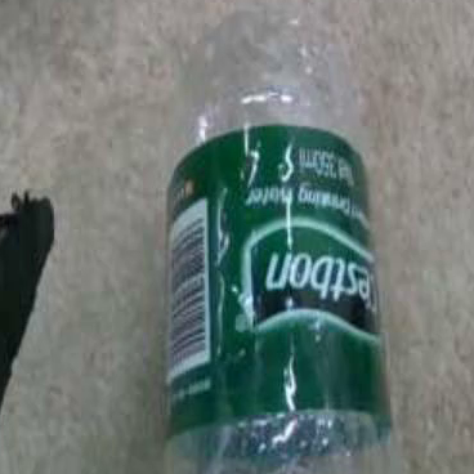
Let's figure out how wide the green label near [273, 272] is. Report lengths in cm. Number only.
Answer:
5.1
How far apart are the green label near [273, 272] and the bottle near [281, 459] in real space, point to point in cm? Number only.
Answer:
3.0
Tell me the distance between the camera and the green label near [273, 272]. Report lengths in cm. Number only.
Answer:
14.1
